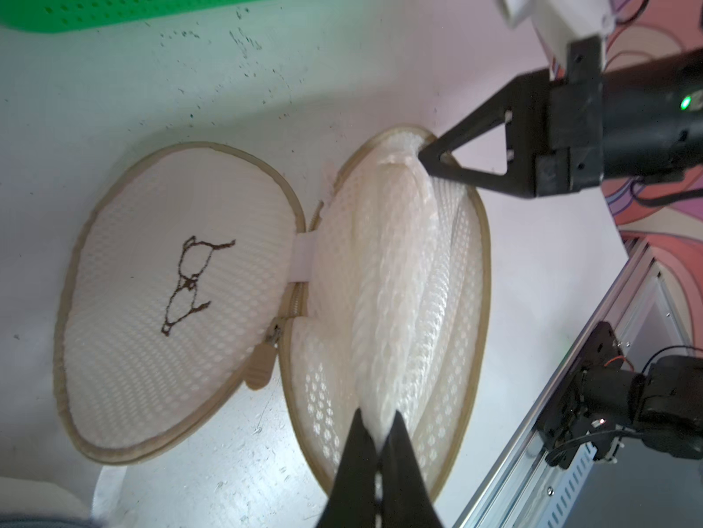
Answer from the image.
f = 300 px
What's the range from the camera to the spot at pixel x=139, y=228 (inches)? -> 8.3 inches
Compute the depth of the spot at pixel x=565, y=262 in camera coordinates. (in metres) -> 0.388 metres
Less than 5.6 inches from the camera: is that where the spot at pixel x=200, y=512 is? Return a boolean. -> false
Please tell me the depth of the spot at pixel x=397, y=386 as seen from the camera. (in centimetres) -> 8.4 centimetres
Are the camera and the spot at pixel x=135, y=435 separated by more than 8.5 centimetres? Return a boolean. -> true
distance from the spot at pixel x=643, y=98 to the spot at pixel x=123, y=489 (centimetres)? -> 36.1 centimetres
